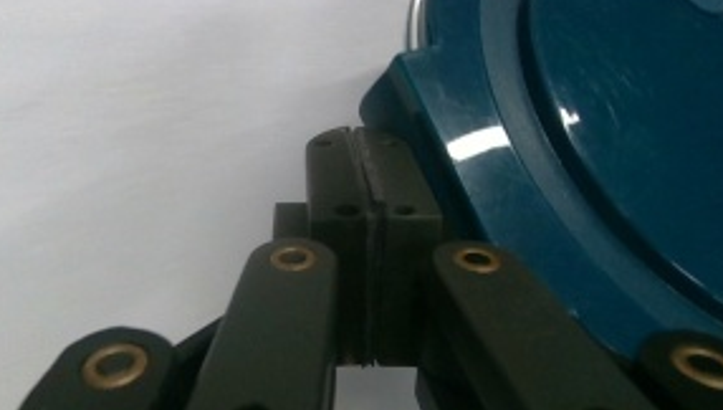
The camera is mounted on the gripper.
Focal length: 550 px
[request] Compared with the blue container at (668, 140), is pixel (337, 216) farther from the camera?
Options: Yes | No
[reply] No
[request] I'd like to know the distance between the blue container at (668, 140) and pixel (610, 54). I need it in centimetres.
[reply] 2.0 centimetres
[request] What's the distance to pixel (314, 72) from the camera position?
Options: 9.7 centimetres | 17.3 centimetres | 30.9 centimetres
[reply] 17.3 centimetres
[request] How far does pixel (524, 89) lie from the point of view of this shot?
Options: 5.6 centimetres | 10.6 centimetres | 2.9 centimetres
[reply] 10.6 centimetres
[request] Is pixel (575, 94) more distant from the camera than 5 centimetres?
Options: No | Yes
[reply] Yes
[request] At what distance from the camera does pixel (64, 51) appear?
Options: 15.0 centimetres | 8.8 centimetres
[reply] 15.0 centimetres
